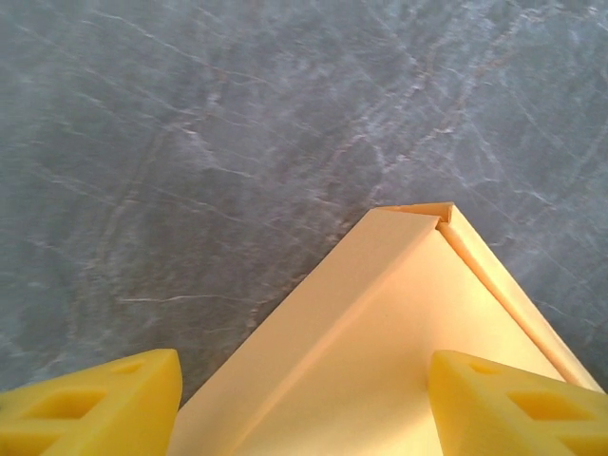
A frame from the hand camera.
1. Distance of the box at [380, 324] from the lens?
9.1 cm
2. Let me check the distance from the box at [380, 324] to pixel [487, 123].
9.8 cm
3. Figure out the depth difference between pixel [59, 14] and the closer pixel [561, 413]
3.6 cm
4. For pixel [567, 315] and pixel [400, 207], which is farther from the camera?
pixel [567, 315]
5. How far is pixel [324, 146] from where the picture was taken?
12.7 cm
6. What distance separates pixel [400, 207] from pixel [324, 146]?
3.3 cm
